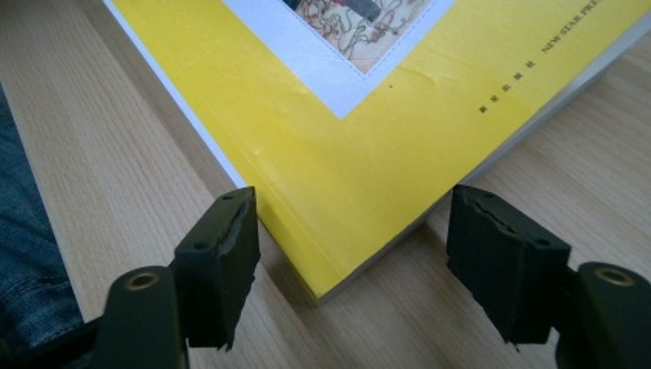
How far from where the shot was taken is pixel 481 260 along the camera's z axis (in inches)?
2.93

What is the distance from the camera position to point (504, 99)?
10.2 centimetres

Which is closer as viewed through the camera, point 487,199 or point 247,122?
point 487,199

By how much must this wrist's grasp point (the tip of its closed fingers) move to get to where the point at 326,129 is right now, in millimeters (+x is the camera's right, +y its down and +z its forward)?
(-8, -25, 2)

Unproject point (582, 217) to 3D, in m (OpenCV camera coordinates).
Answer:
(0.084, 0.011, 0.107)

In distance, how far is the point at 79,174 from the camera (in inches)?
5.32

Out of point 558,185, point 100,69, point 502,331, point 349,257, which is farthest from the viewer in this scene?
point 100,69

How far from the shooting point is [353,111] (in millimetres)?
114

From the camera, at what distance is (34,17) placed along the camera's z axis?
18.9cm

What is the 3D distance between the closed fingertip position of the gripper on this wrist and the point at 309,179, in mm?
17

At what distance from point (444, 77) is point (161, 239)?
11.2 centimetres

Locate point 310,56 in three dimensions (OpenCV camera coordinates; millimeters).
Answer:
(-5, -48, 126)

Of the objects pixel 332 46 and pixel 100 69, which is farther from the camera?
pixel 100 69

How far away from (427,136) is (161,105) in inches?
4.54

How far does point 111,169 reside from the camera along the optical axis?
13.5 centimetres

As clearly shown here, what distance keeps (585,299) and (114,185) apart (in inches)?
5.84

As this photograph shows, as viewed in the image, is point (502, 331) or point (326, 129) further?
point (326, 129)

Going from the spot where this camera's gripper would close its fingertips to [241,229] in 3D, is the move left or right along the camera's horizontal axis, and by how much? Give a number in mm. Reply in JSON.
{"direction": "left", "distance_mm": 27}

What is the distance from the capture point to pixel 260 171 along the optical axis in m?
0.109

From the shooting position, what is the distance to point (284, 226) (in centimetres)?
9.5

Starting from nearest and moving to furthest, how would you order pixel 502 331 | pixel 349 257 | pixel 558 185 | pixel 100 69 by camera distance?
pixel 502 331
pixel 349 257
pixel 558 185
pixel 100 69

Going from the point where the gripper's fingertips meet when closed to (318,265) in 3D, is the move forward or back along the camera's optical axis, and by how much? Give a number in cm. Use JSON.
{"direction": "back", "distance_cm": 2.3}

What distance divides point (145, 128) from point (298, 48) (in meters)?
0.074

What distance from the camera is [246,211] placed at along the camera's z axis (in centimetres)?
8.0

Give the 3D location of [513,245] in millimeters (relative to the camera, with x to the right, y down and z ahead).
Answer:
(36, 12, 63)

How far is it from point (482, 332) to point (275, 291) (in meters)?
0.062
